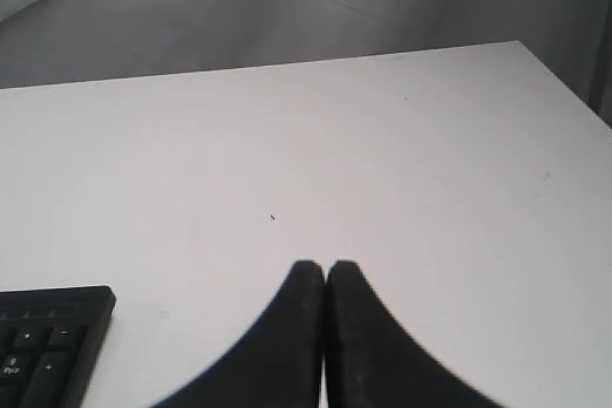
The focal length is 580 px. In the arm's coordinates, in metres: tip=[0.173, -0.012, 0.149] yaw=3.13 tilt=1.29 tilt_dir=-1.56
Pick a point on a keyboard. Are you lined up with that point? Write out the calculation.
Keyboard: at (8, 376)
Going straight down, the gripper lands: below the picture
Offset right in the picture ~ -0.166 m
Offset up in the picture ~ 0.098 m
Picture right, in the arm's axes = (cos(yaw), sin(yaw)) = (cos(3.13), sin(3.13)) = (-1.000, 0.012)
Picture up, in the arm's axes = (-sin(yaw), cos(yaw)) = (-0.012, -1.000)
Move = offset right * picture right + offset up * picture up = -0.166 * (-1.000, 0.012) + 0.098 * (-0.012, -1.000) = (0.165, -0.100) m
New position = tip + move = (0.173, -0.012) + (0.165, -0.100) = (0.338, -0.112) m
Length of the move = sqrt(0.165**2 + (-0.100)**2) = 0.193 m
Lined up (within 0.02 m)? 0.193 >= 0.02, so no
